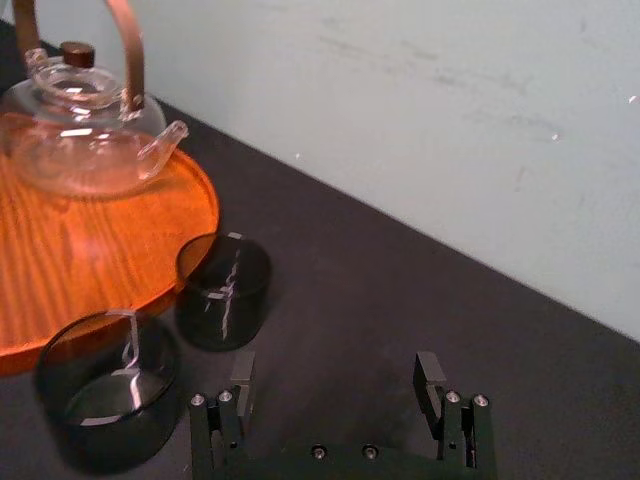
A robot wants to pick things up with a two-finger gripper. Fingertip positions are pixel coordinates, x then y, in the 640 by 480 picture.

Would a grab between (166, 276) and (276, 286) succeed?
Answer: Yes

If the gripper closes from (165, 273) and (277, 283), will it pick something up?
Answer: Yes

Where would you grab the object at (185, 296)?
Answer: [[159, 284], [281, 297]]

